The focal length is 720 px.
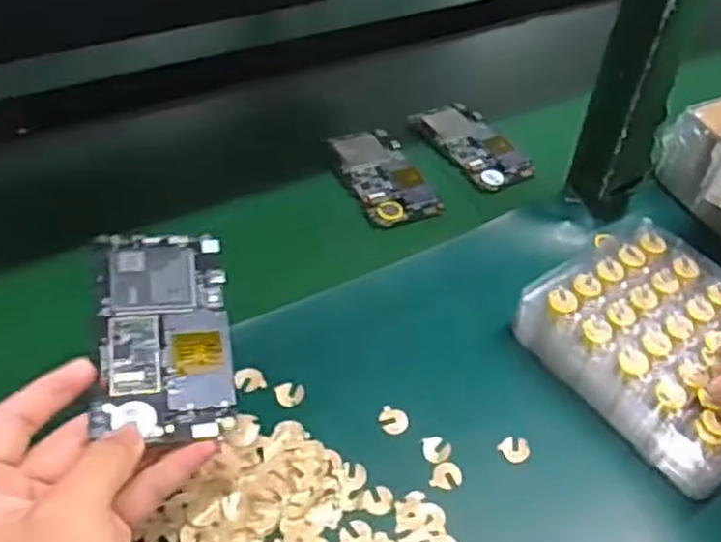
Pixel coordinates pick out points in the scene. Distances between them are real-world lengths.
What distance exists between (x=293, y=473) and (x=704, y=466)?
9.73 inches

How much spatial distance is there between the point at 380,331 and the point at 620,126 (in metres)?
0.24

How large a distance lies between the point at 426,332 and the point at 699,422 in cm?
19.3

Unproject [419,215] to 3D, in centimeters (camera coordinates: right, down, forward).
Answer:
(5.1, -4.6, 61.0)

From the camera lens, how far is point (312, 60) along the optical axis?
108.3 centimetres

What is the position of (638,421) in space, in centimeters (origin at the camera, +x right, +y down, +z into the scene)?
(17.6, 9.5, 43.6)

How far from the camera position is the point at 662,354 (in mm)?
452

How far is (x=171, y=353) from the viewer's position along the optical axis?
0.39m

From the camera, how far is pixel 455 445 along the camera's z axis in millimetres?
451

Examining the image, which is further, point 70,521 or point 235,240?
point 235,240

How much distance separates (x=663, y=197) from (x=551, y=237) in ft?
0.45

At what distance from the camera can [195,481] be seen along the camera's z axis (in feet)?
1.40

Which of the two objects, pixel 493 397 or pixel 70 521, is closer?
pixel 70 521

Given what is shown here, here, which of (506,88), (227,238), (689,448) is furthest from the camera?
(506,88)

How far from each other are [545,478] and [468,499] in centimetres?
5.3

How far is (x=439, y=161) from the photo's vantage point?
657mm

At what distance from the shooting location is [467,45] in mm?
2019

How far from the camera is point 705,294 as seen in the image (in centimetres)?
49.0

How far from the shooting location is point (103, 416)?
1.206ft

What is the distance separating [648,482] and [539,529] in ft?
0.28

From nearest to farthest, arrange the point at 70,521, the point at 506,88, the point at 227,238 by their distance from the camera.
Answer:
the point at 70,521, the point at 227,238, the point at 506,88

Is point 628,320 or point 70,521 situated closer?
point 70,521

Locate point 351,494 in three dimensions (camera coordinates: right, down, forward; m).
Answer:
(-0.005, 0.132, 0.425)
